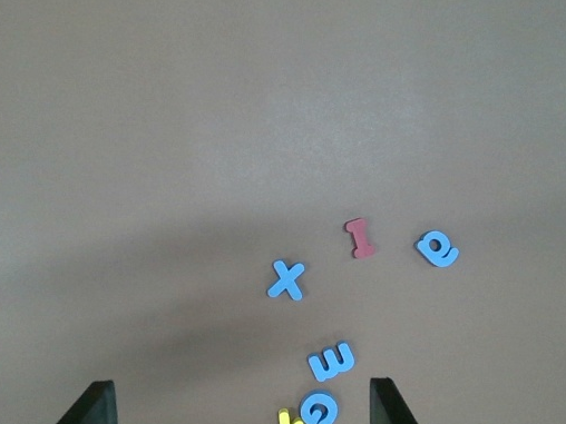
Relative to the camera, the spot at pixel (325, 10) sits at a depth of thirty-five centimetres.
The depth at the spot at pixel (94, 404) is thirteen centimetres.
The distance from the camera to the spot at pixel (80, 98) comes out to thirty-five centimetres.
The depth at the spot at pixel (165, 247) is thirty-five centimetres.
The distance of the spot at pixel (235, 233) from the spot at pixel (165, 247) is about six centimetres.
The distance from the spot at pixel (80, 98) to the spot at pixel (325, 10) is twenty-one centimetres.
